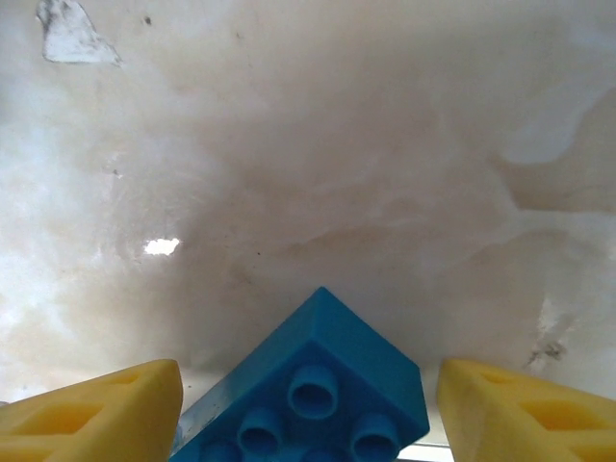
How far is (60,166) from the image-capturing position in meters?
0.09

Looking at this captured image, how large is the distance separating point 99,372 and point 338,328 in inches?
2.97

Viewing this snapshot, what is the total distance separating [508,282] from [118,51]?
3.64 inches

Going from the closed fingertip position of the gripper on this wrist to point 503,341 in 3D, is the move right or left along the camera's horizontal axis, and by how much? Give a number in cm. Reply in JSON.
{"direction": "right", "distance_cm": 4.4}

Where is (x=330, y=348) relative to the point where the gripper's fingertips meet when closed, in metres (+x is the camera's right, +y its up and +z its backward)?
(0.004, 0.013, 0.020)

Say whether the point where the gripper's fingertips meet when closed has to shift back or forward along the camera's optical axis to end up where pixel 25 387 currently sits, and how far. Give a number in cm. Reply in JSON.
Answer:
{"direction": "forward", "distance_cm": 2.2}

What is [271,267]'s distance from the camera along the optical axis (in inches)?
3.42

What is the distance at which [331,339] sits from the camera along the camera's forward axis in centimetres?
7.5

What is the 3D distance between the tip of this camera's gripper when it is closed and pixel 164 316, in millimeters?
40

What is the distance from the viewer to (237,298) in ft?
0.30

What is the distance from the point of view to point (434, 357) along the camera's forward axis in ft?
0.29

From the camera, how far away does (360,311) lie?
0.09 meters

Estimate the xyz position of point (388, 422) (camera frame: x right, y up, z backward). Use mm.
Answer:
(16, -38, -76)

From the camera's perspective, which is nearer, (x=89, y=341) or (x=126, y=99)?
(x=126, y=99)

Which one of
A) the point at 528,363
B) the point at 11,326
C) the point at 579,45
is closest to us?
the point at 579,45

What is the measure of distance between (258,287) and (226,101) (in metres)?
0.04

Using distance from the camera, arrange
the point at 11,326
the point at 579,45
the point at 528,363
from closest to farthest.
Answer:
the point at 579,45, the point at 528,363, the point at 11,326

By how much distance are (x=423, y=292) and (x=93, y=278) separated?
0.08 m

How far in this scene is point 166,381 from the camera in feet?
0.28

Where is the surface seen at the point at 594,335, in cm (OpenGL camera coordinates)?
(6.2, -2.2, -8.1)

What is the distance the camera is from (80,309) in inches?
3.95

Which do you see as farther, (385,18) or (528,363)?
(528,363)

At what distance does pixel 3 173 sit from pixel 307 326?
3.15 inches

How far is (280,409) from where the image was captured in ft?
0.26

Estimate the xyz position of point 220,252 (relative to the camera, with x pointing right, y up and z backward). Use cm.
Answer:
(-2.0, -0.4, -8.7)

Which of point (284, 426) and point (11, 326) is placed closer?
point (284, 426)
